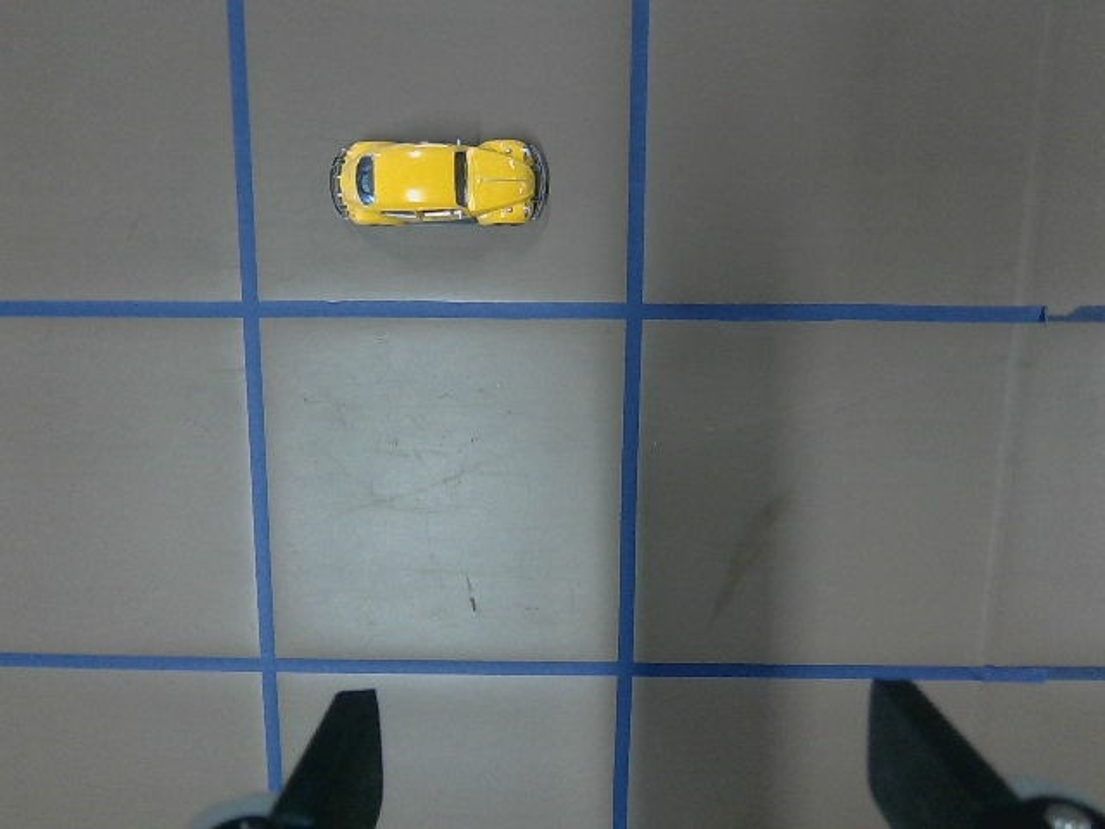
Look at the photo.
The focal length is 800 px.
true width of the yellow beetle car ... 4.3 centimeters.
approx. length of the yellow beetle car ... 12.9 centimeters.
